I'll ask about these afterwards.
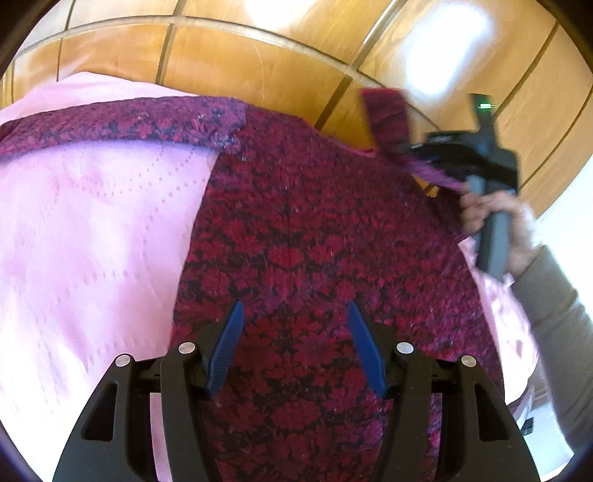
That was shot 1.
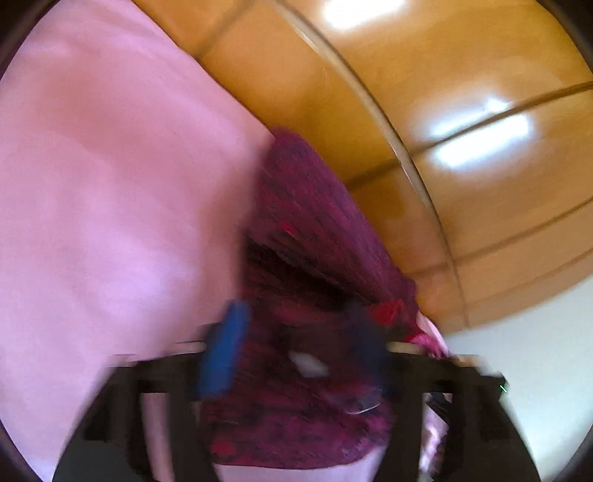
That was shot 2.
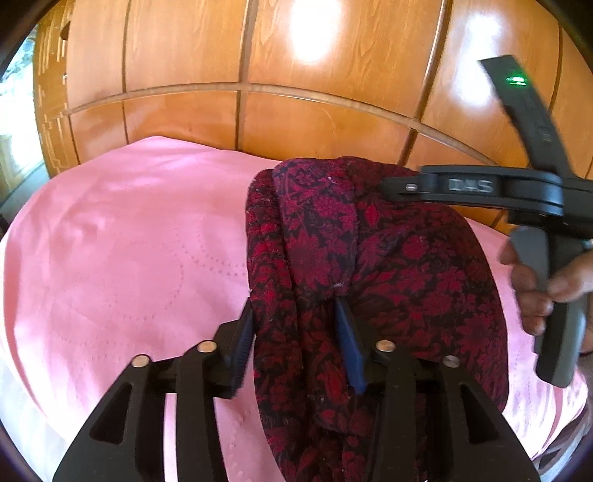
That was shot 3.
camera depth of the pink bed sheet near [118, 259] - 22 cm
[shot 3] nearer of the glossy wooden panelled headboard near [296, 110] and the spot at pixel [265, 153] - The glossy wooden panelled headboard near [296, 110]
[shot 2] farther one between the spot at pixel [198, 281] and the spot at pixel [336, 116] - The spot at pixel [336, 116]
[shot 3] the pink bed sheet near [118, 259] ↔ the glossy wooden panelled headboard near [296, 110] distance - 44 cm
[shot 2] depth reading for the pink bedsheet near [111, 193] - 11 cm
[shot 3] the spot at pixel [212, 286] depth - 22 cm
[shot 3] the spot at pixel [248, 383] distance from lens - 16 cm
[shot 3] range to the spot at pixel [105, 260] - 21 cm
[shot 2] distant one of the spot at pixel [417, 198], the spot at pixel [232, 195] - The spot at pixel [417, 198]
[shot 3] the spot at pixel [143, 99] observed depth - 41 cm
